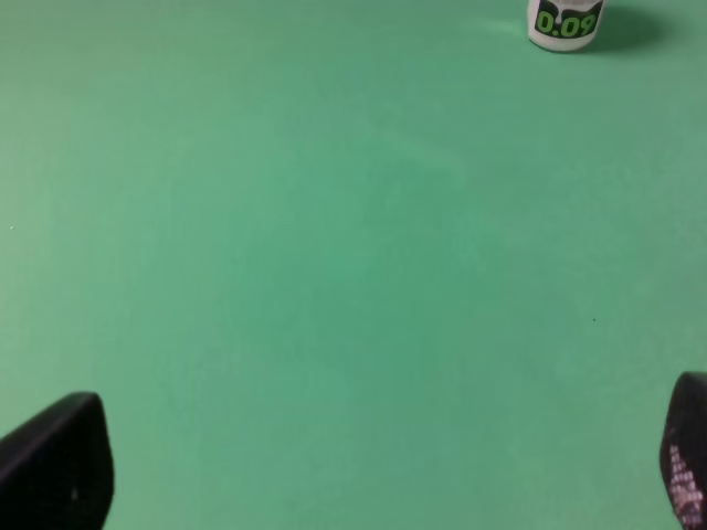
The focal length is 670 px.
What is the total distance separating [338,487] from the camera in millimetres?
306

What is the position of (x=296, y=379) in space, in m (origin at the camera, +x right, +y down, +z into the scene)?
(-0.028, 0.060, 0.341)

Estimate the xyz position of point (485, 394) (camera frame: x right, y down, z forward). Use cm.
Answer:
(6.5, 6.5, 32.9)

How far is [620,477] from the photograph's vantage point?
0.30 meters

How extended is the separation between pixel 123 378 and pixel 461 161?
237mm

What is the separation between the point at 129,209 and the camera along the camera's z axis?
16.57 inches

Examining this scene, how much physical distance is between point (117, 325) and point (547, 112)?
30.1cm

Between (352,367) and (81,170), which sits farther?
(81,170)

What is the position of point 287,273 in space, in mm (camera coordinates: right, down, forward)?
(-37, 7, 383)

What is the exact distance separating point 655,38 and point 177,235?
14.40 inches

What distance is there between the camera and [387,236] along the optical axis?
394 millimetres

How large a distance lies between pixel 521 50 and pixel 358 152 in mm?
154

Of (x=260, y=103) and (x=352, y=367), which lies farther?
(x=260, y=103)

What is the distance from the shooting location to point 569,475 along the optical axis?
0.30 metres

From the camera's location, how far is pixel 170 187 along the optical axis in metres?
0.43

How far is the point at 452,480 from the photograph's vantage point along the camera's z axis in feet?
1.00

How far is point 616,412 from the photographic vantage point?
0.32 metres

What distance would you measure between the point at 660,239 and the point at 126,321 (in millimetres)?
300

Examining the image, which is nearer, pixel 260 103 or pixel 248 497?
pixel 248 497

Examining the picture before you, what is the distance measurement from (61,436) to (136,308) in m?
0.26

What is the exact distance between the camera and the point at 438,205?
406 millimetres
